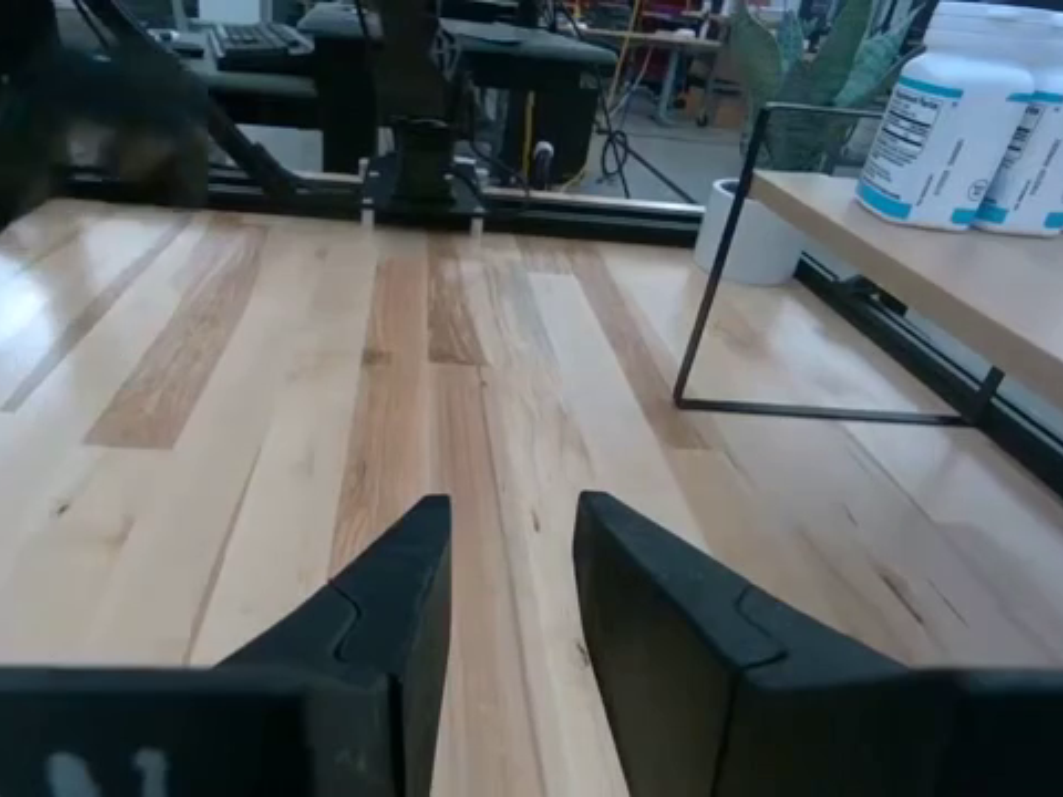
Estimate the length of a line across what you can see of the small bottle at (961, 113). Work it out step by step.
Real size ≈ 4.9 cm
Edges: (896, 84), (1010, 136)
Apparent size = √((1010 − 896)² + (136 − 84)²) = 125 px
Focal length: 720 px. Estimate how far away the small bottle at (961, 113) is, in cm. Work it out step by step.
Depth = focal length × real size ÷ apparent size = 720 × 4.9 ÷ 125 = 28.2 cm
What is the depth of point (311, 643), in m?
0.063
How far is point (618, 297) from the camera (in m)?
0.607
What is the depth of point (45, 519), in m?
0.315
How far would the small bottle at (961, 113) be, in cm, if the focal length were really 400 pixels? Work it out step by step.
Depth = focal length × real size ÷ apparent size = 400 × 4.9 ÷ 125 = 15.7 cm
